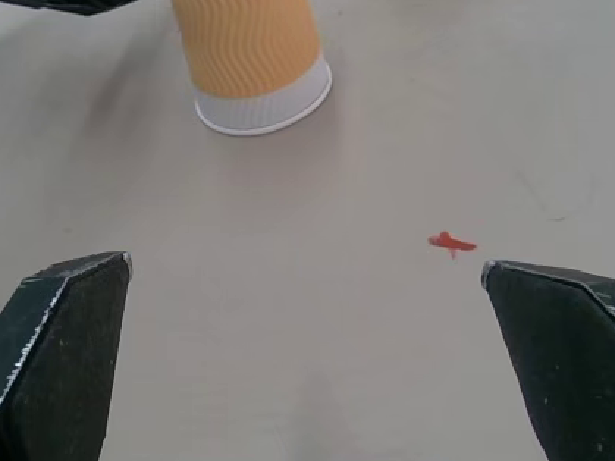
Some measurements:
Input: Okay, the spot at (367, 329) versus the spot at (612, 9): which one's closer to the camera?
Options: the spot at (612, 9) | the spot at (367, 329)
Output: the spot at (367, 329)
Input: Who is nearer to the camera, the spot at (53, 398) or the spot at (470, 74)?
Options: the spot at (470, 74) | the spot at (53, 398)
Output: the spot at (53, 398)
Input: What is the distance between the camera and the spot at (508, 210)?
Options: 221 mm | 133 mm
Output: 221 mm
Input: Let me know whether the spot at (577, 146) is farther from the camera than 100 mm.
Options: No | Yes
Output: Yes
